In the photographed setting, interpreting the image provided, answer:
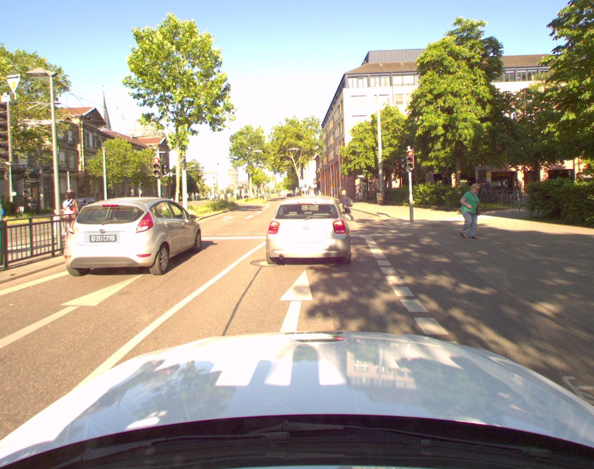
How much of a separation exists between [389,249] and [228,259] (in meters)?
3.99

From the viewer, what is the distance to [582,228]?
10.9 metres

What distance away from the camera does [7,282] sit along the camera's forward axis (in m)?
6.56

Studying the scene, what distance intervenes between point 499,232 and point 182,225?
9.53 metres

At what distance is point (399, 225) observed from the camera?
15633 mm

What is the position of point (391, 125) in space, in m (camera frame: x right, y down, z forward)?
(10.09, -11.57, 37.53)

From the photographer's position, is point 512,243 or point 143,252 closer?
point 143,252

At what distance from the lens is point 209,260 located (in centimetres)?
826

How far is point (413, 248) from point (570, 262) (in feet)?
10.9

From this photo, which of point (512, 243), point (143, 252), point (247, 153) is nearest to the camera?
point (143, 252)

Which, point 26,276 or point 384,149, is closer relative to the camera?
point 26,276

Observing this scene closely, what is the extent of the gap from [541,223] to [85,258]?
1391cm

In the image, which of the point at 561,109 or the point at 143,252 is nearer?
the point at 143,252

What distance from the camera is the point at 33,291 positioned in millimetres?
5941

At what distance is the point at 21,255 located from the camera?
9.22 m

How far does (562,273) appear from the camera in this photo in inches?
240

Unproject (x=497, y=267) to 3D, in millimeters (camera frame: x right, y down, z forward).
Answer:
(3737, 599, 6746)

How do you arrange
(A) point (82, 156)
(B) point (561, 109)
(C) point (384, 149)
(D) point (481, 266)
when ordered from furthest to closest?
(A) point (82, 156) > (C) point (384, 149) > (B) point (561, 109) > (D) point (481, 266)

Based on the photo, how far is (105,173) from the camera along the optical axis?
64.8m

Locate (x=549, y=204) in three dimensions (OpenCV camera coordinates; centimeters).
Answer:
(943, -110, 1325)

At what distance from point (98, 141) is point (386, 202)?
209 feet

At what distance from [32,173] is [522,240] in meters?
46.2

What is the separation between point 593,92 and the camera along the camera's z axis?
10.4 m
